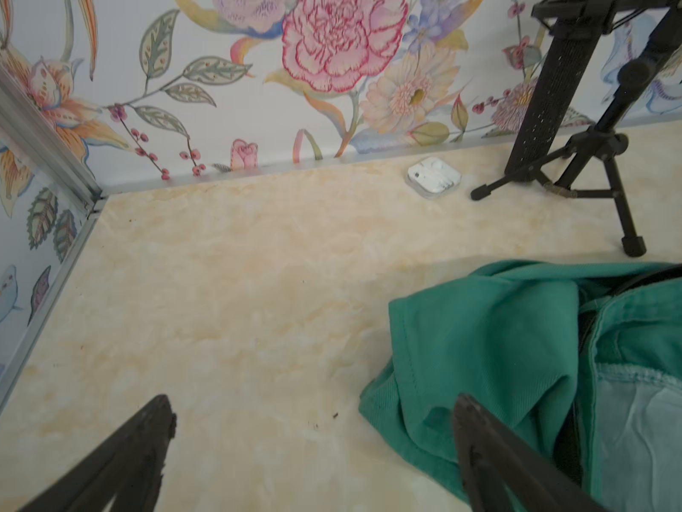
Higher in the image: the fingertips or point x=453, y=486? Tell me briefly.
The fingertips are higher in the image.
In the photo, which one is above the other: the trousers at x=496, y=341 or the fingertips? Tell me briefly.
The trousers at x=496, y=341 appears above the fingertips in the photo.
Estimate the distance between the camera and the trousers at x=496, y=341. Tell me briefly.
Somewhere near 0.234 m.
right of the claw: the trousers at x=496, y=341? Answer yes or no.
yes
